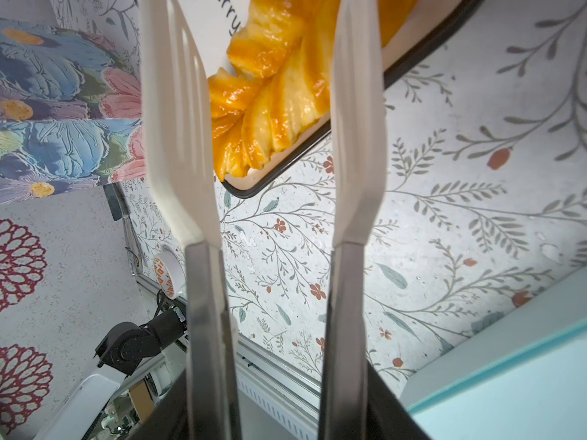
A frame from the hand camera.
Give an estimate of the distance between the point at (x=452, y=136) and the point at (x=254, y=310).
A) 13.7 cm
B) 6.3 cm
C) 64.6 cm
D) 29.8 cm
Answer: D
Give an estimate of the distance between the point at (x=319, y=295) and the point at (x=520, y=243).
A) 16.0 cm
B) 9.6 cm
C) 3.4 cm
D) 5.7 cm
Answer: A
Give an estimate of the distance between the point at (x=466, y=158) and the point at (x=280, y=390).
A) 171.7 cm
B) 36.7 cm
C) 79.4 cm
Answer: B
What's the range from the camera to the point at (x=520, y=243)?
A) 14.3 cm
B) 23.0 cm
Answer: A
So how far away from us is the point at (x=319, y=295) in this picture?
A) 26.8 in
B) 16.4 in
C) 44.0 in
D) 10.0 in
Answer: D
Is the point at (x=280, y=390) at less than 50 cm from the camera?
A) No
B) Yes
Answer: B
